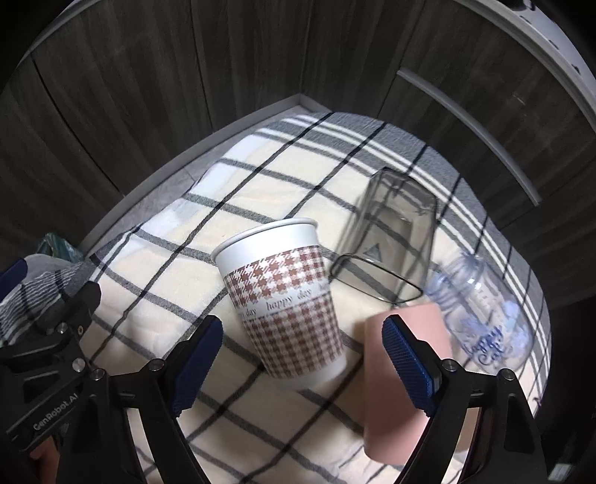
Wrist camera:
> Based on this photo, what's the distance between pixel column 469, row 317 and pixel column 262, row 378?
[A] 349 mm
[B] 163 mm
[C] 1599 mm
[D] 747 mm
[B]
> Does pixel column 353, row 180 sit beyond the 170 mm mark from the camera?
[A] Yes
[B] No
[A]
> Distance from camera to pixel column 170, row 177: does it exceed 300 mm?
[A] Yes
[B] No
[A]
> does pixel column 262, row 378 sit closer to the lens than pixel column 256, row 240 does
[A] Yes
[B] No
[B]
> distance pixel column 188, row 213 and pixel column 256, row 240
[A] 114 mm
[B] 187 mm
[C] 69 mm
[A]
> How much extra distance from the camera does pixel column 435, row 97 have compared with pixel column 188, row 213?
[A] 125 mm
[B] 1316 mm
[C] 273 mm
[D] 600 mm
[C]
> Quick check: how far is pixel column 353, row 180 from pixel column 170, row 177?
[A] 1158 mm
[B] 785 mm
[B]
